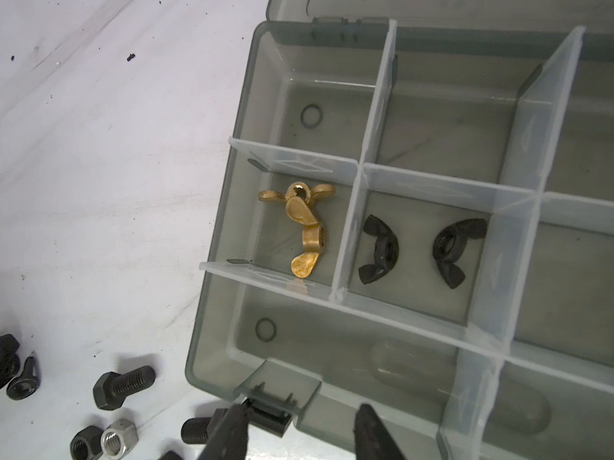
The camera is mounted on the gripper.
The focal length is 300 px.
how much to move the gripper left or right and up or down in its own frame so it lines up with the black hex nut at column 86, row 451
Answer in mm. left: 176, down: 156
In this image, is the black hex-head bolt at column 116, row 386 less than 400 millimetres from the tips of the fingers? Yes.
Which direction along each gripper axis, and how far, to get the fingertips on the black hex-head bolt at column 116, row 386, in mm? left: 140, down: 96, forward: 98
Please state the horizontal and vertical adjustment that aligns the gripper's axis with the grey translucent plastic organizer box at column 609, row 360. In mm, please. right: 161, down: 29
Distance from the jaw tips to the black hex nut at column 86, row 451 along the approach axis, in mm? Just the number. 89
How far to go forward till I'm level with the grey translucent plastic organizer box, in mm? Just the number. 57
